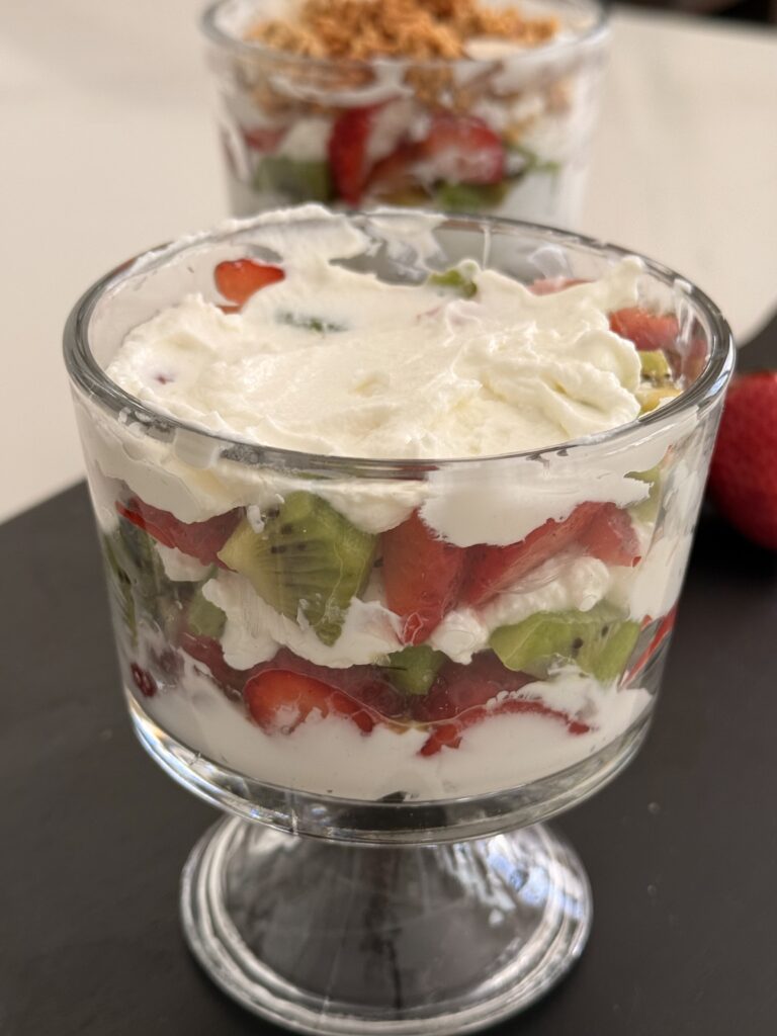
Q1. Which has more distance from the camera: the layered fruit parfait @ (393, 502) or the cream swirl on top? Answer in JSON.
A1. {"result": "cream swirl on top"}

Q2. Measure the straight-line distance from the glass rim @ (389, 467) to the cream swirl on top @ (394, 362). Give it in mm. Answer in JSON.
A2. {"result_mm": 51}

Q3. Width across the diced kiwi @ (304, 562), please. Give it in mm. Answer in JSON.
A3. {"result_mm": 19}

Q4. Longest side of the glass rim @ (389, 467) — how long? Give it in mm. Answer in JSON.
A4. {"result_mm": 94}

